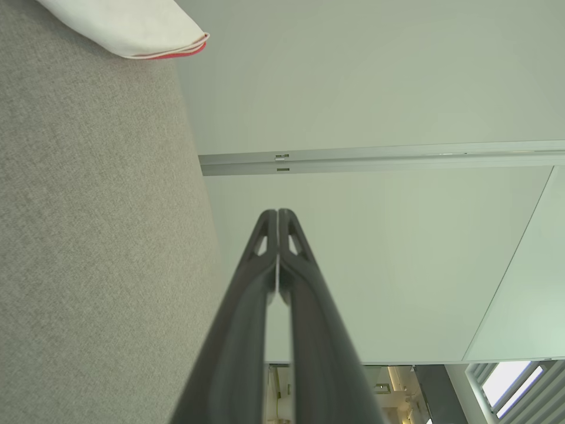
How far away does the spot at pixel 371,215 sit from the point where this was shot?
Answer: The spot at pixel 371,215 sits about 79.5 centimeters away.
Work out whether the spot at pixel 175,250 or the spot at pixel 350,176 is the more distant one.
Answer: I think the spot at pixel 350,176.
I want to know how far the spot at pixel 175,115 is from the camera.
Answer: Maybe 31.8 centimeters.
